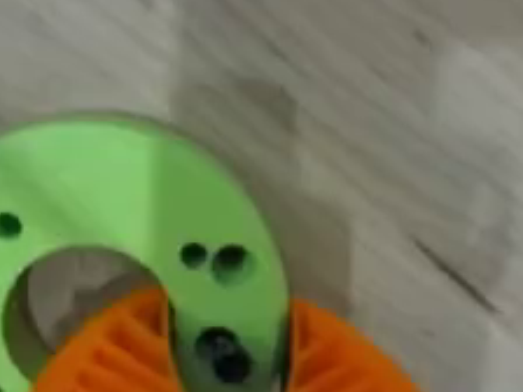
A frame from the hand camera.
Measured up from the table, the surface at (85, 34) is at 0 millimeters.
